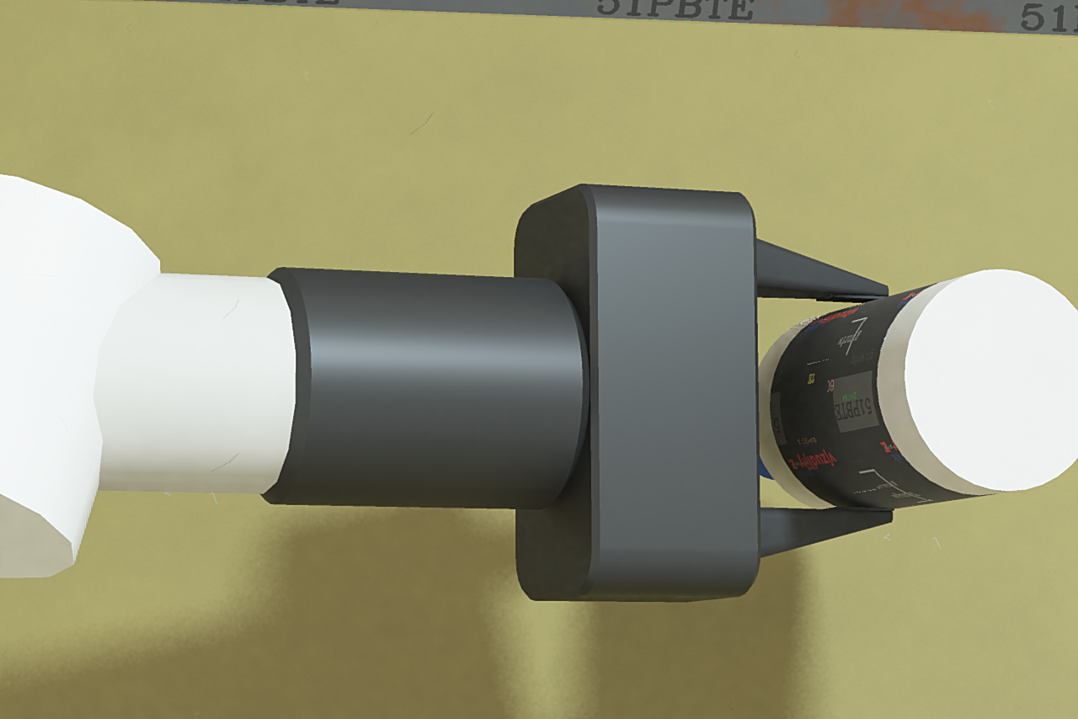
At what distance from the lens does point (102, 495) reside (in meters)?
1.022

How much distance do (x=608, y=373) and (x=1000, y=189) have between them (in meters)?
0.235

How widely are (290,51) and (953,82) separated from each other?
20.9 cm

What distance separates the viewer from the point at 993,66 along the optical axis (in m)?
1.048

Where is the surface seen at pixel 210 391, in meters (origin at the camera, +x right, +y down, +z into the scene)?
(-0.077, 0.008, 0.802)

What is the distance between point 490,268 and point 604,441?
213mm

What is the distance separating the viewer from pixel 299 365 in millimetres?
809

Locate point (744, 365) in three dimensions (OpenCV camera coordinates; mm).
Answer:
(51, 2, 849)

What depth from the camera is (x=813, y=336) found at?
34.87 inches

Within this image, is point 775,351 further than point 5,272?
Yes

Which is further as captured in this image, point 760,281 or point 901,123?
point 901,123

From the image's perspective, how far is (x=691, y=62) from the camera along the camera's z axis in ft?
3.484

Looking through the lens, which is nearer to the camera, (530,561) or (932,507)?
(530,561)

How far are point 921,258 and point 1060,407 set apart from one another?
0.625ft

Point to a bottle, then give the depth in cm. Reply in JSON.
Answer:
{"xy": [924, 396], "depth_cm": 82.4}

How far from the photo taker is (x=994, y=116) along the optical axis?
104.0 centimetres

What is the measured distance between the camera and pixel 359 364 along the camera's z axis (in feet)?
2.665

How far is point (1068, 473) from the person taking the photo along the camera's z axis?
0.986 metres
